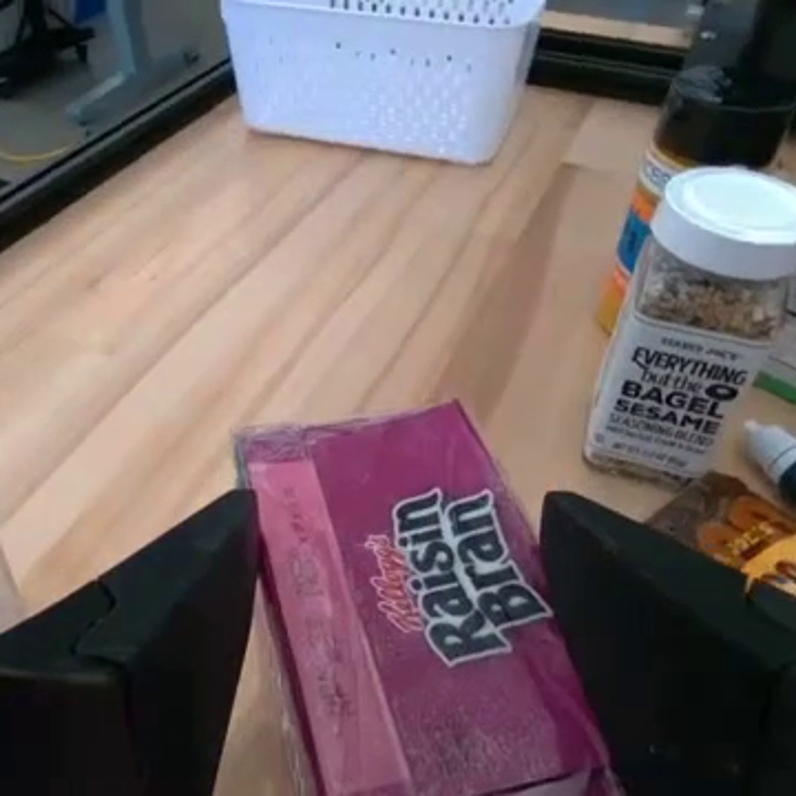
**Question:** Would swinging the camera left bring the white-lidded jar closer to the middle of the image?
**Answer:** No

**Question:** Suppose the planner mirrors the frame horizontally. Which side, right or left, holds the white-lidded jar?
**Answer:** Left

